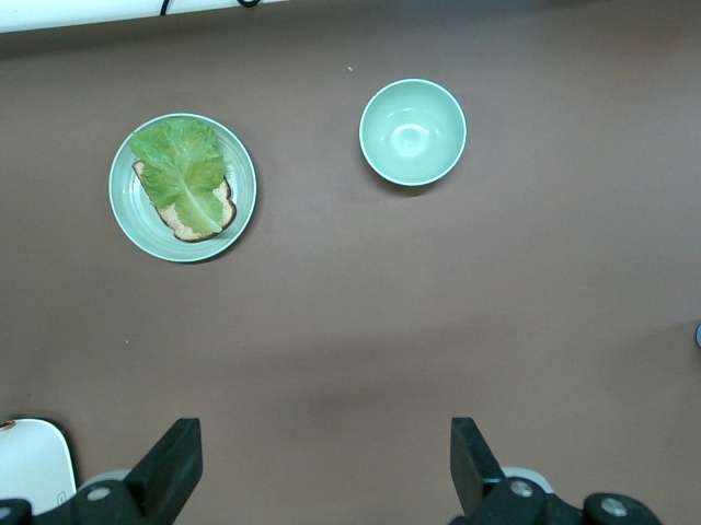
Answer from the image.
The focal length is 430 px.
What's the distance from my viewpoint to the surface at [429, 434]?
I'd say 60 centimetres.

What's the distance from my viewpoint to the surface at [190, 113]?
I'd say 59 centimetres.

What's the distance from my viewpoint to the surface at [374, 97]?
I'd say 54 centimetres.

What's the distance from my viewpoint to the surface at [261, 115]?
I'd say 59 centimetres.

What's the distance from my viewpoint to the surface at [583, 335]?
I'd say 59 centimetres.

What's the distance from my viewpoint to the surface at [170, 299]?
I'd say 60 centimetres.

